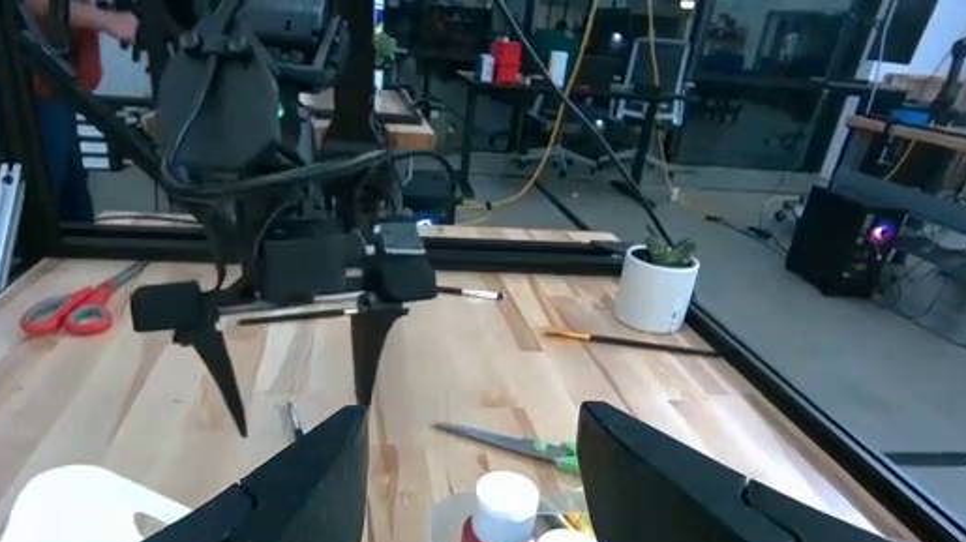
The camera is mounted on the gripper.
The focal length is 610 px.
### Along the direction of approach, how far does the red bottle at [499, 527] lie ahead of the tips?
approximately 10.7 centimetres

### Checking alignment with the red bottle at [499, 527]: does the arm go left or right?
right

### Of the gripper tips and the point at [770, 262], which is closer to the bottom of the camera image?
the gripper tips

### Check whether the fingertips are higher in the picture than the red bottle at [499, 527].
yes

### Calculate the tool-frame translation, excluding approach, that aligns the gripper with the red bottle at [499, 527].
right 1.7 centimetres and down 10.4 centimetres

